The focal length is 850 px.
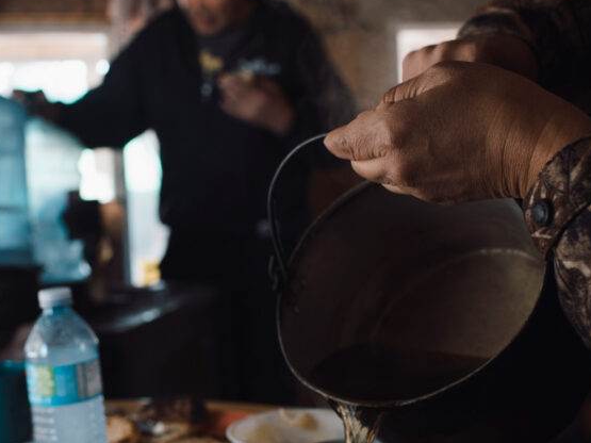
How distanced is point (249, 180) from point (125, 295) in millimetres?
552

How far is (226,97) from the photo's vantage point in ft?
8.54

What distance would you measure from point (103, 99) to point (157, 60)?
240mm

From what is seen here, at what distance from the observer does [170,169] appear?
2879 millimetres

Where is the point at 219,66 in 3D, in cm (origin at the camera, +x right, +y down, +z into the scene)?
(-25, -51, 281)

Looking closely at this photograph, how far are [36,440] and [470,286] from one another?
2.00 ft

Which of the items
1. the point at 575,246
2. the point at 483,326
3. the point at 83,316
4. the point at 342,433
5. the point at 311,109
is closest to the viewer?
the point at 575,246

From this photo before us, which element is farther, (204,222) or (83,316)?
(204,222)

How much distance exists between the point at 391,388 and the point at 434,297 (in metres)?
0.20

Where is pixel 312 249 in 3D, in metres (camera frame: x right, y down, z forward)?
(0.02, 0.03, 1.01)

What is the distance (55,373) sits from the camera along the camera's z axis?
3.55ft

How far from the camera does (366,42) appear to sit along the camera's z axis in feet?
18.2

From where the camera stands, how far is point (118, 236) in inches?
169

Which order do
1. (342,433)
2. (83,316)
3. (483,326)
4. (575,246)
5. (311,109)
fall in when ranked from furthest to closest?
(311,109) > (83,316) > (342,433) > (483,326) > (575,246)

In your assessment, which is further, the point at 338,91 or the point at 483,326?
the point at 338,91

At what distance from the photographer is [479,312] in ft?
3.40

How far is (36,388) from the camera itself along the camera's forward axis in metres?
1.10

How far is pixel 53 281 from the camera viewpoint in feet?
7.40

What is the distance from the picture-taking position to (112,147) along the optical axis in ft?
9.84

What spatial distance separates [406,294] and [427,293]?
0.03 meters

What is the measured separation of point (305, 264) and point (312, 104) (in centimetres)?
179

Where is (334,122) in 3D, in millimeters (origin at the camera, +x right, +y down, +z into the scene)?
(122, -311, 2728)

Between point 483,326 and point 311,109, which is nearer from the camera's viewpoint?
point 483,326
